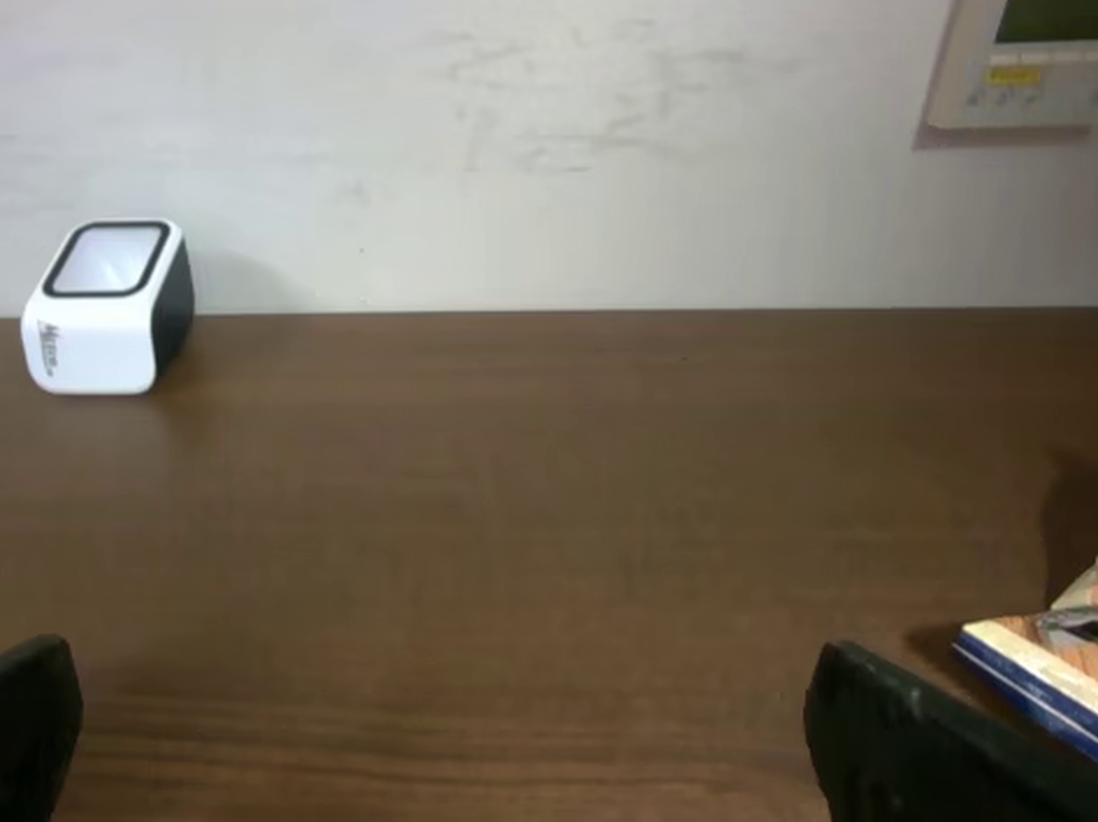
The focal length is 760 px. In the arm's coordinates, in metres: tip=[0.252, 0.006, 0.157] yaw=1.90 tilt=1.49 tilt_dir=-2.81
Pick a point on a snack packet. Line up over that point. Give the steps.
Snack packet: pixel (1087, 660)
Where the gripper would land: below the image
Error right in the image ≈ 0.224 m
Error up in the image ≈ 0.121 m
Image right, in the arm's axes = (cos(yaw), sin(yaw)) = (cos(1.90), sin(1.90)) = (-0.323, 0.946)
Image up, in the arm's axes = (-sin(yaw), cos(yaw)) = (-0.946, -0.323)
Move = error right × image right + error up × image up = 0.224 × (-0.323, 0.946) + 0.121 × (-0.946, -0.323) = (-0.187, 0.173) m
Target = tip + move = (0.252, 0.006) + (-0.187, 0.173) = (0.065, 0.179) m
Length of the move = √((-0.187)² + 0.173²) = 0.255 m
Lined up to begin with (within 0.02 m)? 0.255 ≥ 0.02, so no
